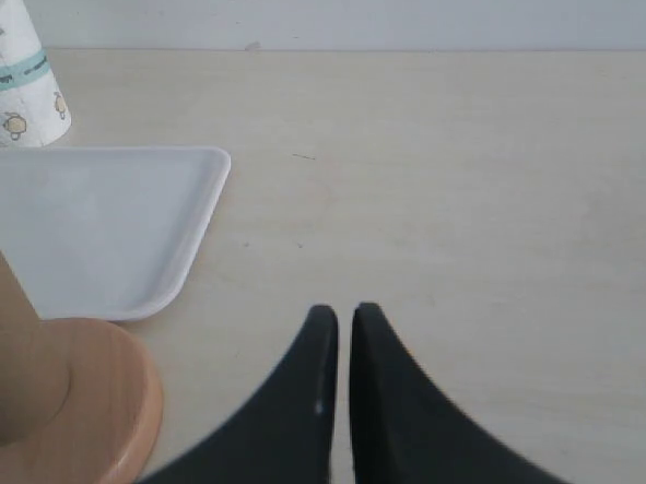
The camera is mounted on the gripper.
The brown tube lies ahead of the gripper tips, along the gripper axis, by eleven centimetres.
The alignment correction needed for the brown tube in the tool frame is fourteen centimetres left and nine centimetres down.
